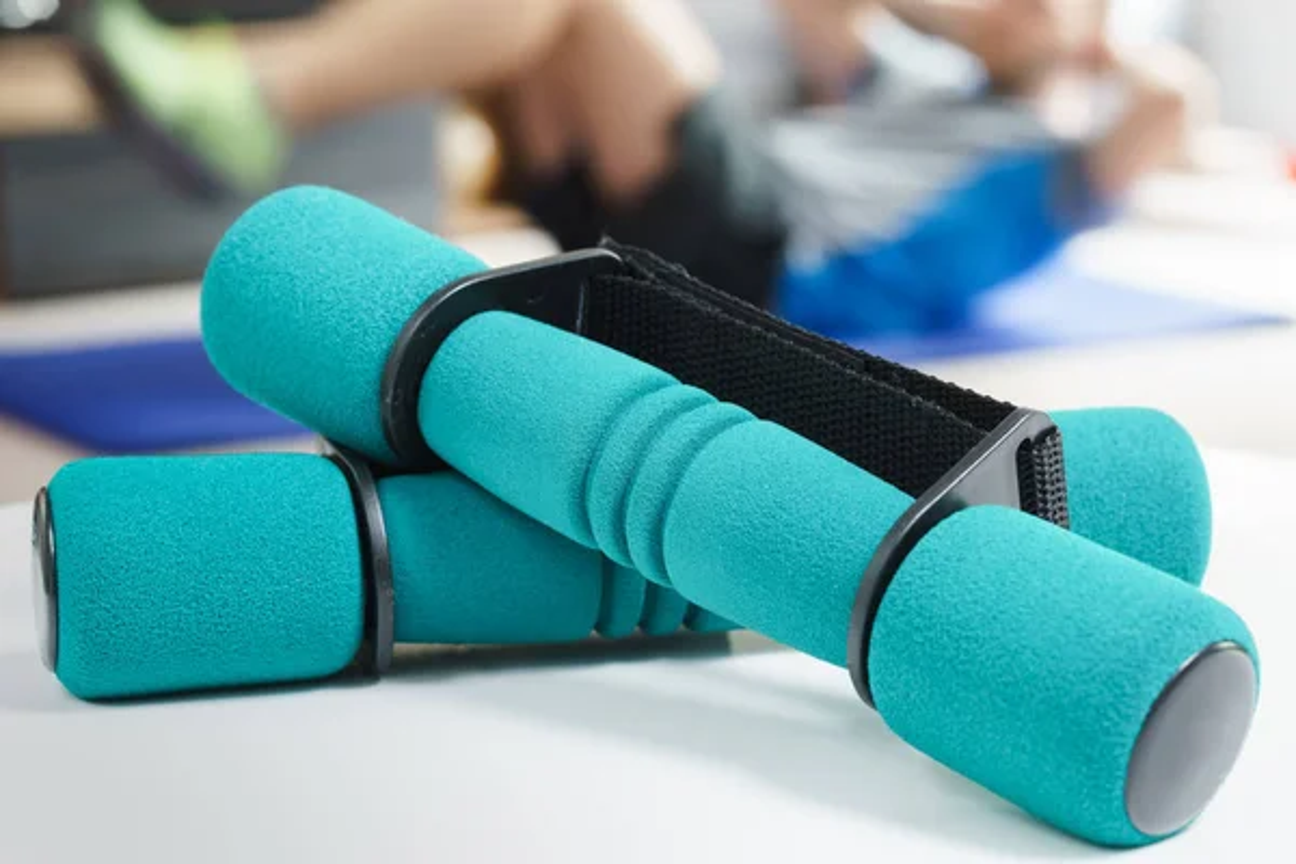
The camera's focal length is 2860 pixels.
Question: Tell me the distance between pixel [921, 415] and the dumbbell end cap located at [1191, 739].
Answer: 3.9 inches

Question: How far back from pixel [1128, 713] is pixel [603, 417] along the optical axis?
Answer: 3.4 inches

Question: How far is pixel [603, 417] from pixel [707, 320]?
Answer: 2.0 inches

